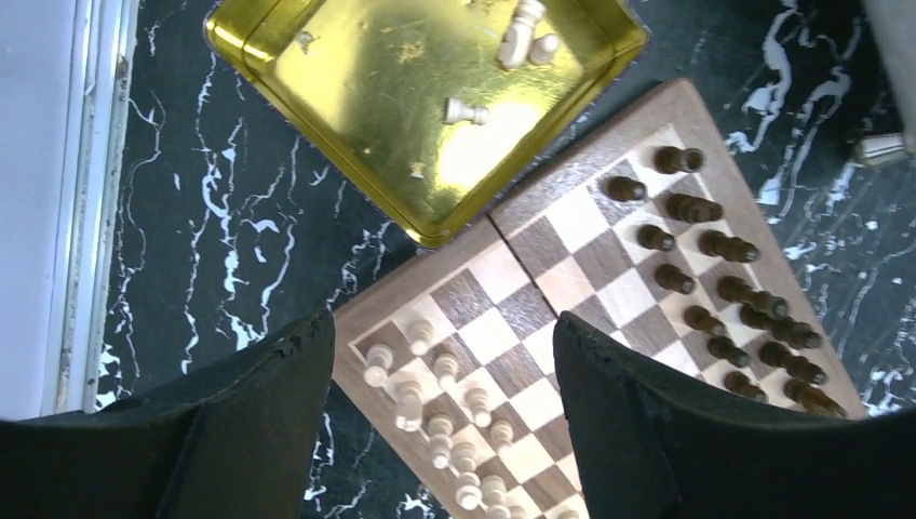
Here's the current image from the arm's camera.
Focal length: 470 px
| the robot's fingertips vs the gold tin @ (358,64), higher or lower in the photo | lower |
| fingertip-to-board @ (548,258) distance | 15.9 centimetres |
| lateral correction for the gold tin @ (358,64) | left |
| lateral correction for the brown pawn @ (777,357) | right |
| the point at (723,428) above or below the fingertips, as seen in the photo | below |
